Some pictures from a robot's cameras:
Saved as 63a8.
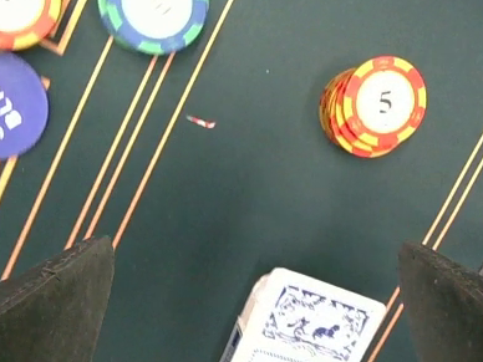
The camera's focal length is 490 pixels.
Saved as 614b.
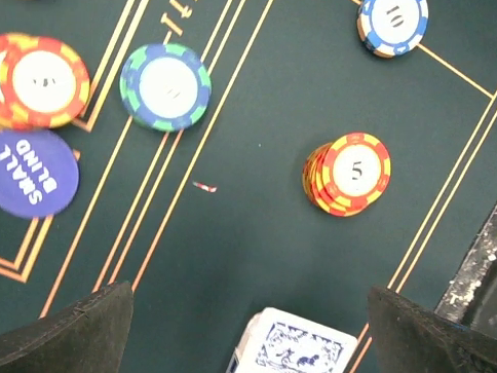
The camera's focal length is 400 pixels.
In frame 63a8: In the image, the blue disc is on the left.
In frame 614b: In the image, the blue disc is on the left.
